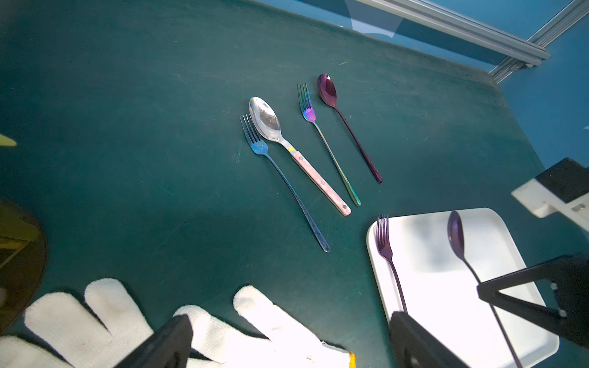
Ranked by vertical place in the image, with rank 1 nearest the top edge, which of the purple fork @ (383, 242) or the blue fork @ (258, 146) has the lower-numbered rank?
The blue fork.

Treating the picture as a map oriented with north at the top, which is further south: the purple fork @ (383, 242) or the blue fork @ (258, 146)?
The purple fork.

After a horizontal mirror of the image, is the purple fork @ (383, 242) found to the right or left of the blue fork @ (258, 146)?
Left.

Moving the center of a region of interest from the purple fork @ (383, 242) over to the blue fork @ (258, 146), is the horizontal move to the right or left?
Left.

